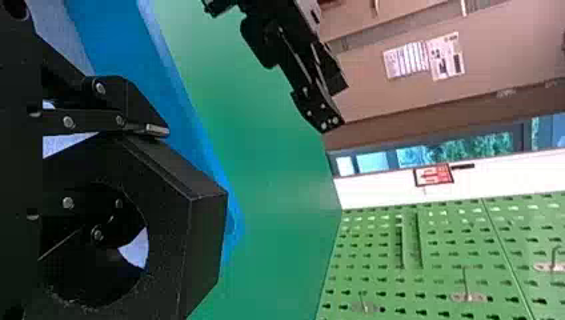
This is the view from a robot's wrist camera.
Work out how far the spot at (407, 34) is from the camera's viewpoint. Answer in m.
2.11 metres.
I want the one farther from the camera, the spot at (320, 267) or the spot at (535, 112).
The spot at (535, 112).
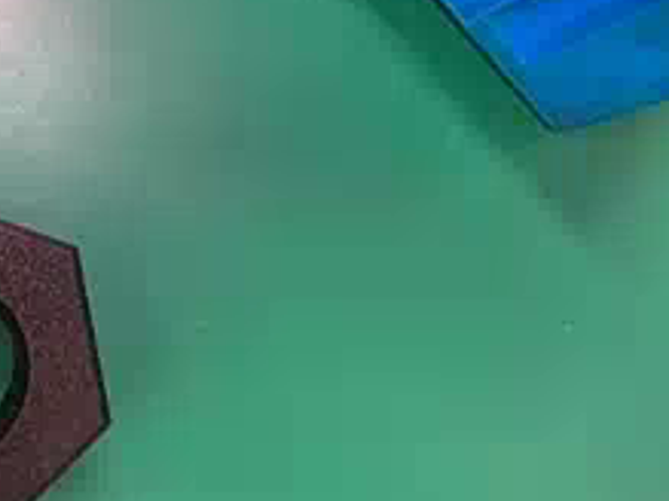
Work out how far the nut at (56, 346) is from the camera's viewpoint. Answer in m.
0.17 metres.
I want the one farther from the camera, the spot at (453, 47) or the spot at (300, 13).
The spot at (453, 47).
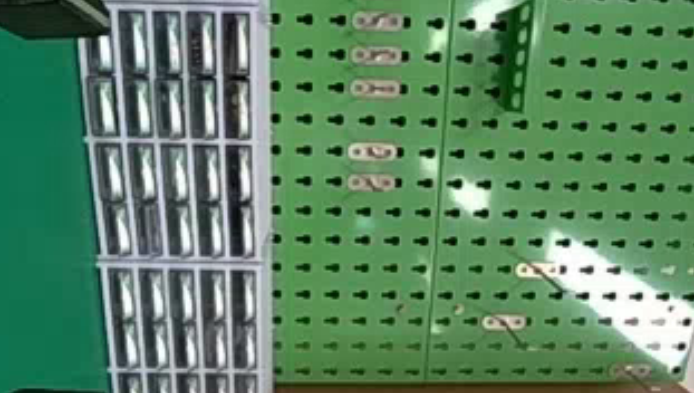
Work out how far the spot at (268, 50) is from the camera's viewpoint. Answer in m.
0.73 metres.
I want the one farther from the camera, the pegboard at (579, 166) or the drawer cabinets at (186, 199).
The pegboard.
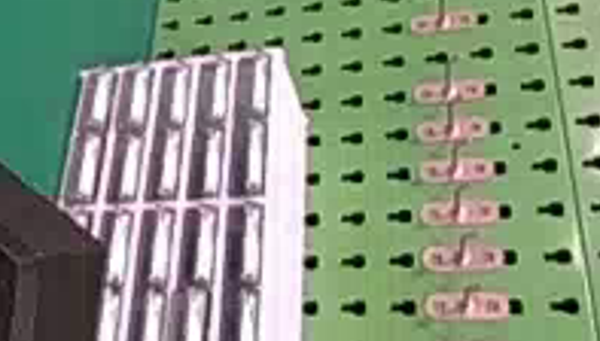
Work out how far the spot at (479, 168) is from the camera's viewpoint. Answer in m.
0.73 metres.
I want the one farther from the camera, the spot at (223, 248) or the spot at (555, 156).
The spot at (555, 156).
